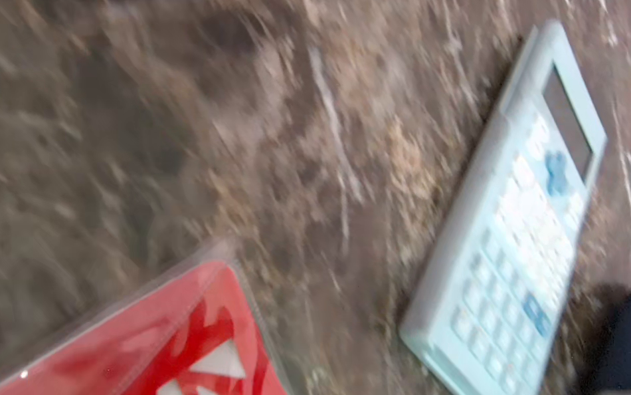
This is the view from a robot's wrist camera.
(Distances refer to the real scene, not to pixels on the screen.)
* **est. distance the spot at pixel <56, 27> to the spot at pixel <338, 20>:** 8.3 cm
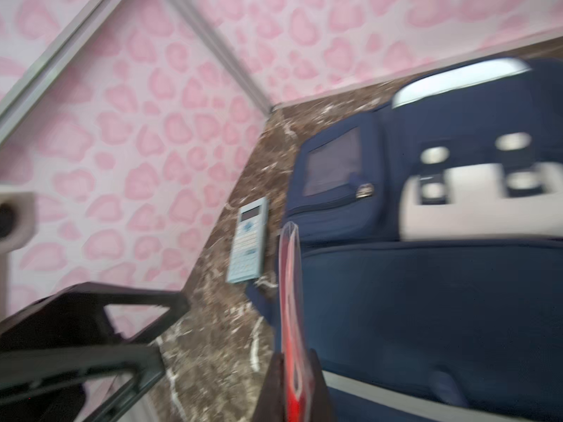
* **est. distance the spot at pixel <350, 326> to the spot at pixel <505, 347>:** 9.8 cm
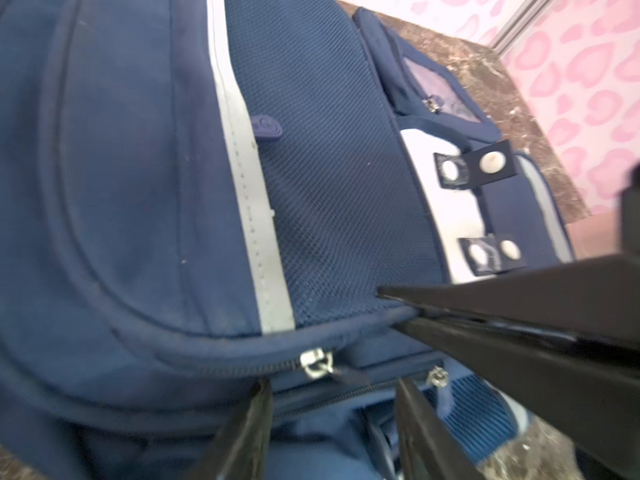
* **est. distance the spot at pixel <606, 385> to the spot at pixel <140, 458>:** 13.5 cm
